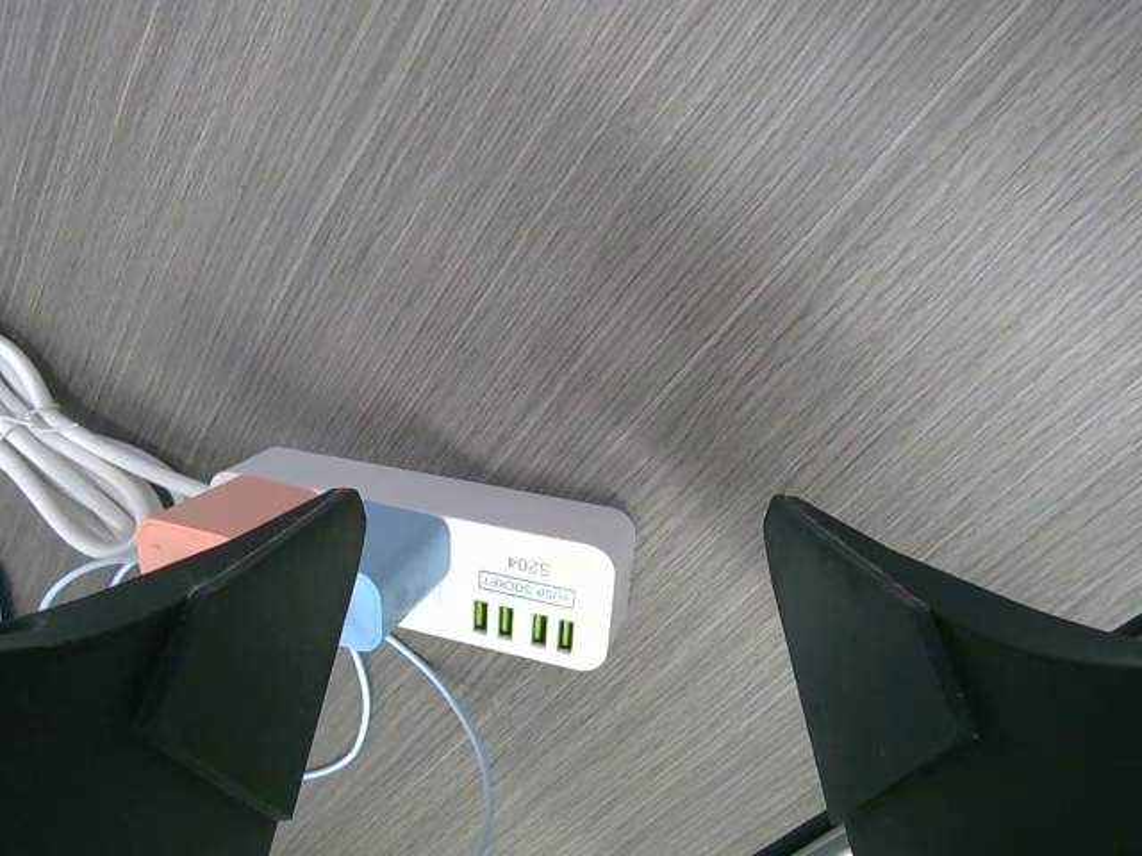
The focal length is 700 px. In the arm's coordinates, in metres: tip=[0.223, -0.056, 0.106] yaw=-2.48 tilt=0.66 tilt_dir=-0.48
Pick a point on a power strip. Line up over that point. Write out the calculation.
Power strip: pixel (537, 584)
Going straight down, the gripper lands at: (652, 406)
Error right in the picture ~ -0.030 m
Error up in the picture ~ -0.056 m
Picture right, in the arm's axes = (cos(yaw), sin(yaw)) = (cos(-2.48), sin(-2.48)) = (-0.789, -0.614)
Picture up, in the arm's axes = (-sin(yaw), cos(yaw)) = (0.614, -0.789)
Move = error right * picture right + error up * picture up = -0.030 * (-0.789, -0.614) + (-0.056) * (0.614, -0.789) = (-0.011, 0.063) m
Target = tip + move = (0.223, -0.056) + (-0.011, 0.063) = (0.212, 0.007) m
Distance to move = sqrt((-0.011)**2 + 0.063**2) = 0.064 m
Lined up already (within 0.02 m)? 0.064 >= 0.02, so no
